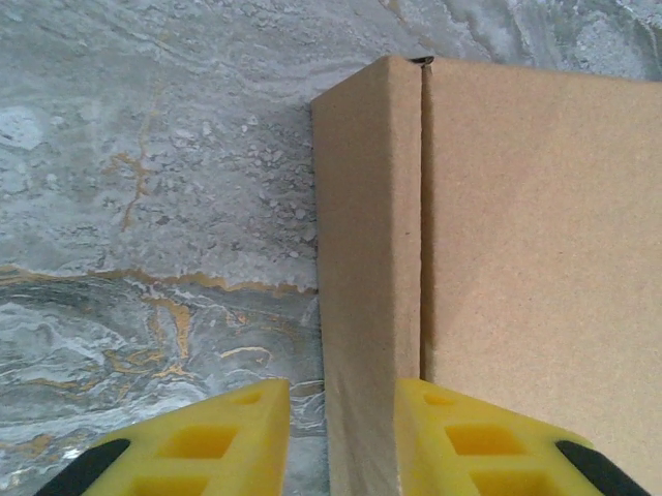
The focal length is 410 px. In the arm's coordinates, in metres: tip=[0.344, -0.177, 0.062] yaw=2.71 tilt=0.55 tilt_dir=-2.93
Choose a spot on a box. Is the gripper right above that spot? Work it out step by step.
Box: at (490, 191)
Where the gripper would land: (278, 337)
Gap right in the picture ≈ 0.038 m
Gap up in the picture ≈ 0.048 m
Picture right, in the arm's axes = (cos(yaw), sin(yaw)) = (cos(2.71), sin(2.71)) = (-0.908, 0.418)
Picture up, in the arm's axes = (-sin(yaw), cos(yaw)) = (-0.418, -0.908)
Move = gap right × picture right + gap up × picture up = 0.038 × (-0.908, 0.418) + 0.048 × (-0.418, -0.908) = (-0.055, -0.028) m
Goal = tip + move = (0.344, -0.177) + (-0.055, -0.028) = (0.289, -0.205) m
Length of the move = √((-0.055)² + (-0.028)²) = 0.062 m
Lined up (within 0.02 m)? 0.062 ≥ 0.02, so no
